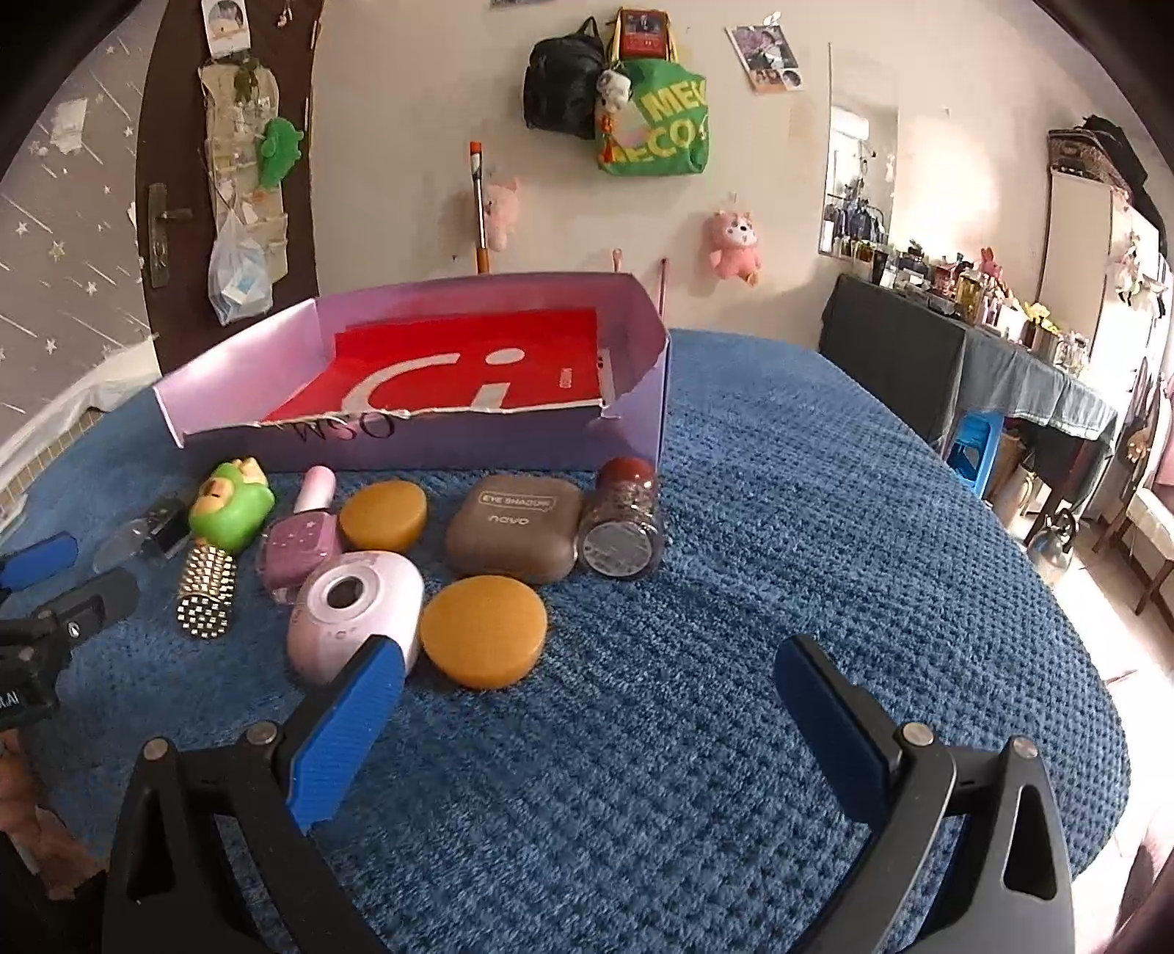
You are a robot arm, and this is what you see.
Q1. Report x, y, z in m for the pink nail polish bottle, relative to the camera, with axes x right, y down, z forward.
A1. (-0.109, 0.011, 0.148)

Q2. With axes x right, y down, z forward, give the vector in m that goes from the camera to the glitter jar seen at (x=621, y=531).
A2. (0.011, 0.007, 0.152)

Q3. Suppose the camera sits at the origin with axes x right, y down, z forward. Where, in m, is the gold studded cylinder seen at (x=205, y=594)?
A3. (-0.140, 0.031, 0.118)

